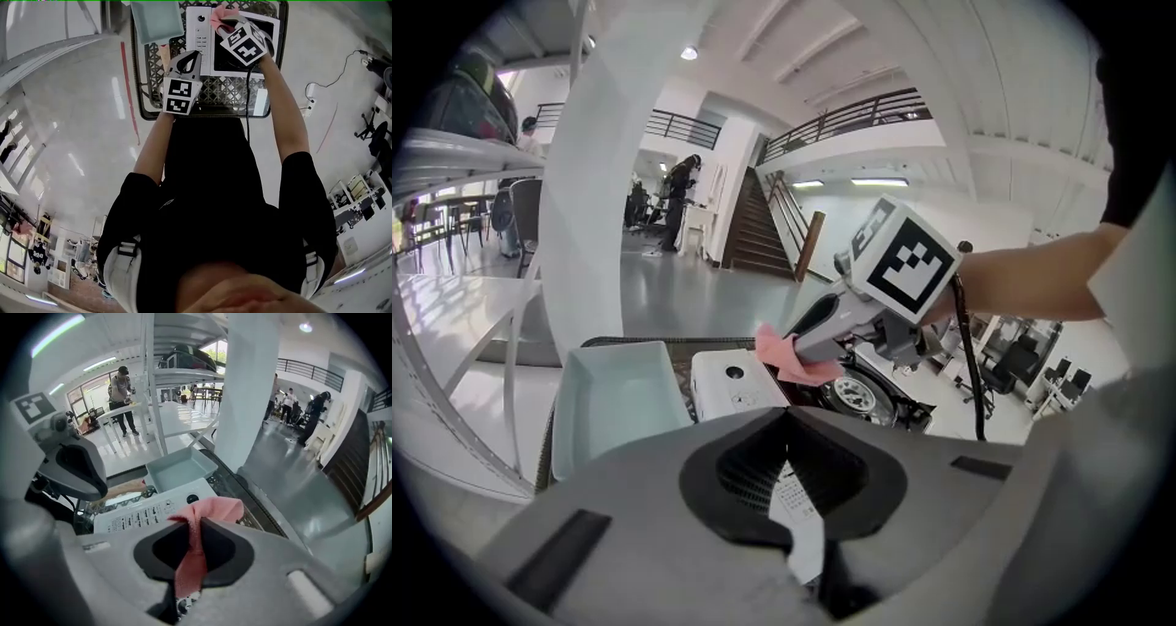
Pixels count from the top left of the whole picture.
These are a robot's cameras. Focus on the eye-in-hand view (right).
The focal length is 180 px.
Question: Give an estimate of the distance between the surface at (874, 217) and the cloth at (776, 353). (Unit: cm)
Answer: approx 16.7 cm

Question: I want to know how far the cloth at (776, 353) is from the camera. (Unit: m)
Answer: Approximately 0.203 m.

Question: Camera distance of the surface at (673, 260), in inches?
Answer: The camera is 89.0 in from the surface at (673, 260).

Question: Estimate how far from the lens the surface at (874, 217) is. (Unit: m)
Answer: Around 0.138 m.

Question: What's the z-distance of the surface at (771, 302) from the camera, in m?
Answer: About 2.108 m.

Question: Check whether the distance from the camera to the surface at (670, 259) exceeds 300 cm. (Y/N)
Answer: N

